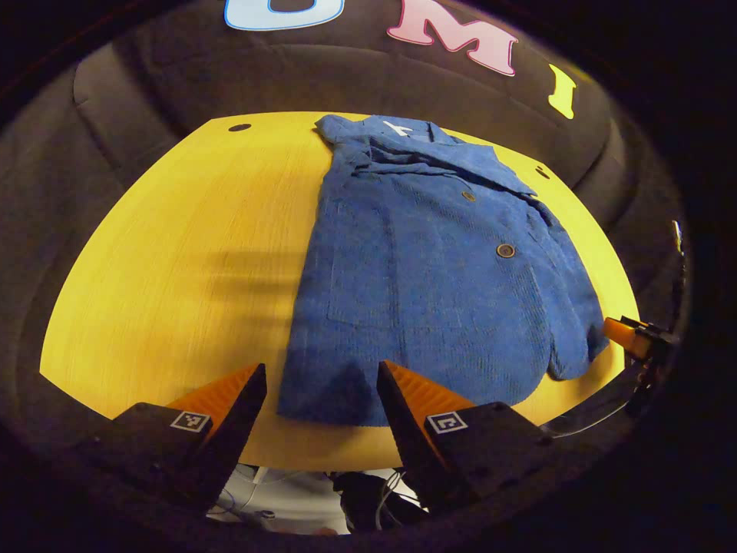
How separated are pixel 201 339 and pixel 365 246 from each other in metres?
0.167

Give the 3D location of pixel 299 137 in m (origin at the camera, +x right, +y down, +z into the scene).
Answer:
(-0.114, -0.294, 0.372)

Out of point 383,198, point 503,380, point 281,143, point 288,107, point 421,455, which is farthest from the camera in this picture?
point 288,107

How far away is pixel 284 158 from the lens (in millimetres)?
313

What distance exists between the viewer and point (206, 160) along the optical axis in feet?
0.973

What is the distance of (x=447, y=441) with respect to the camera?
60mm

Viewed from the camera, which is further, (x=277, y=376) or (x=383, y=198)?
(x=383, y=198)

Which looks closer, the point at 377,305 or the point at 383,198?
the point at 377,305

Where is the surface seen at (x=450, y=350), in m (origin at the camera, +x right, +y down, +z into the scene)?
(0.066, 0.064, 0.178)

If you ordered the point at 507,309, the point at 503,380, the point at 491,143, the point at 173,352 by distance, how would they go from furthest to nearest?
the point at 491,143 → the point at 507,309 → the point at 503,380 → the point at 173,352

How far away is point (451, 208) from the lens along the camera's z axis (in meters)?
0.283

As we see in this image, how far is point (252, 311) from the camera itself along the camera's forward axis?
171mm

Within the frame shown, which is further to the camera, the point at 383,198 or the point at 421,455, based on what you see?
the point at 383,198

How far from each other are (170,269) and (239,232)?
8.2 cm

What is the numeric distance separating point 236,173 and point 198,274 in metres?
0.193

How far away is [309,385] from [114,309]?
0.207 meters

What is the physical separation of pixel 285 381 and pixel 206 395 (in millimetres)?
68

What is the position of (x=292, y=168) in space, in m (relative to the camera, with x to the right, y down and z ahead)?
(-0.098, -0.171, 0.298)

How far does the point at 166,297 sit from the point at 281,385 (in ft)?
0.442

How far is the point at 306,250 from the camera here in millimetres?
214

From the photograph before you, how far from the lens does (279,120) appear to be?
0.434 meters

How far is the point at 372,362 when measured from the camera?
164 mm

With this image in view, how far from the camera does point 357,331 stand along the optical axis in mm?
175
